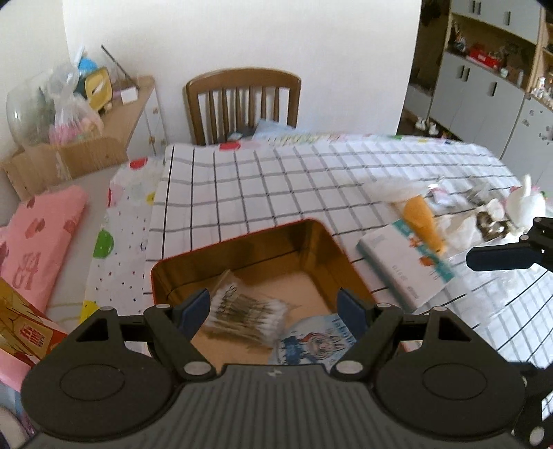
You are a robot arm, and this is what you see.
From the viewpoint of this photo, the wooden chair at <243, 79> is 34.8 in away.
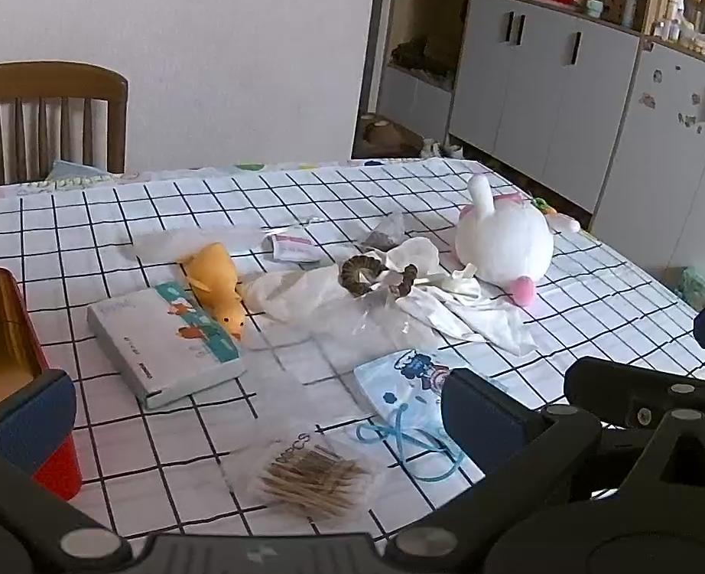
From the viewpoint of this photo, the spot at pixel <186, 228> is 23.7 in away.
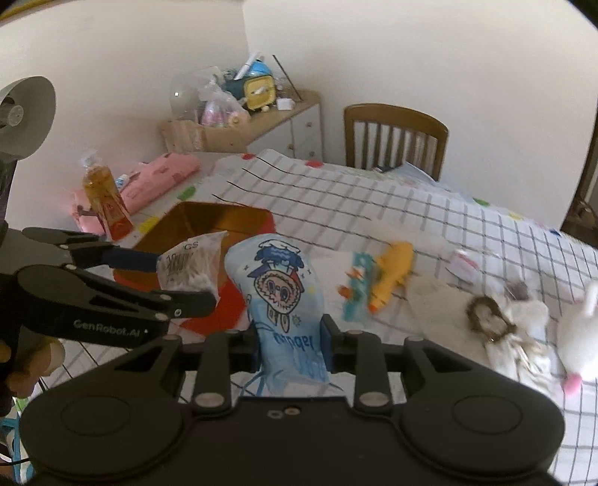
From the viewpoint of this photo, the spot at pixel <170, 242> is 17.4 in away.
